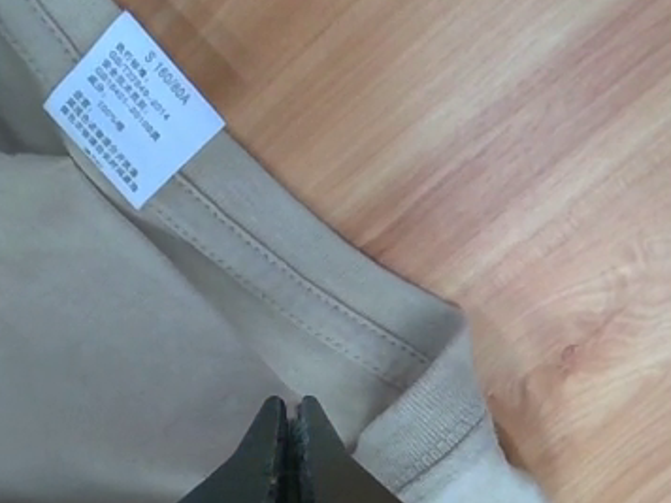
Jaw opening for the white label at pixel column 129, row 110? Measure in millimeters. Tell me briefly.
About 32 millimetres.
